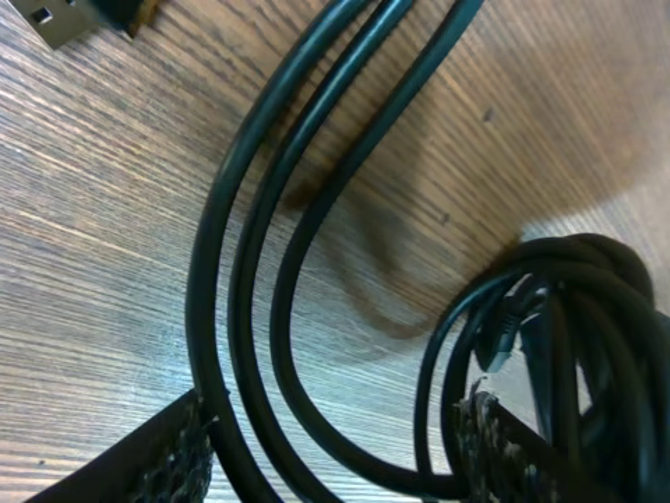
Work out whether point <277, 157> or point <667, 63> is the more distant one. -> point <667, 63>
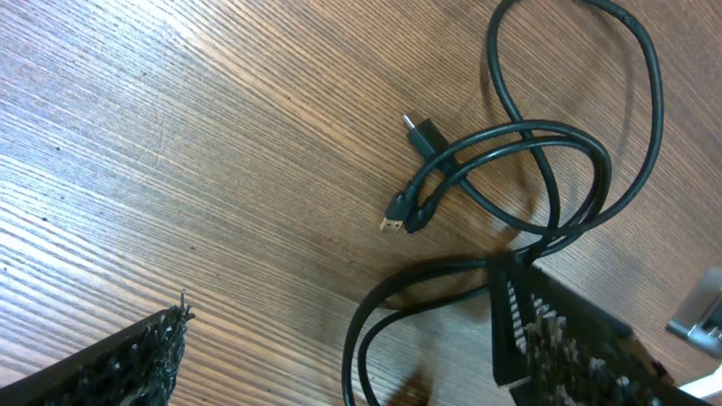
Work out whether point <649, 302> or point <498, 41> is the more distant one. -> point <649, 302>
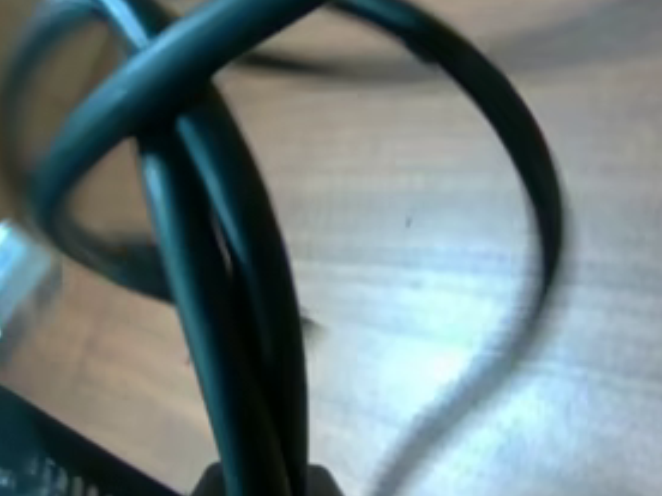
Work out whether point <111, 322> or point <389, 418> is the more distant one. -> point <111, 322>
